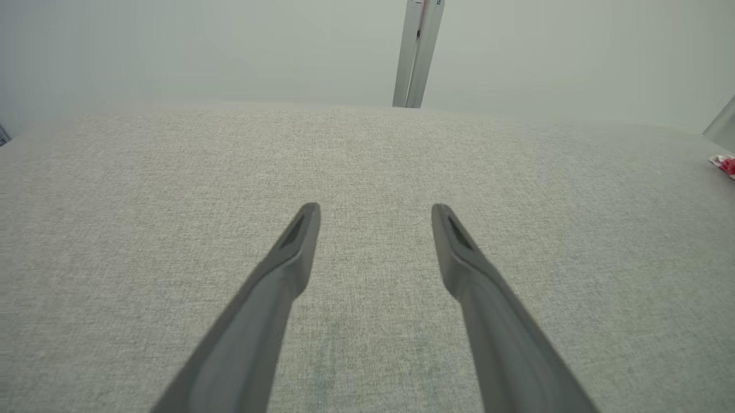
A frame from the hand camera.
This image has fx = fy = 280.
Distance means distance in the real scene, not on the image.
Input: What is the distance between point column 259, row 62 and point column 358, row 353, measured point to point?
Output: approximately 63.3 centimetres
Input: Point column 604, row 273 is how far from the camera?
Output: approximately 19.1 centimetres
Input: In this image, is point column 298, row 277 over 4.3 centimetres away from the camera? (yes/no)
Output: yes
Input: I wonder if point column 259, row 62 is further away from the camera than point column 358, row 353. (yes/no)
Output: yes
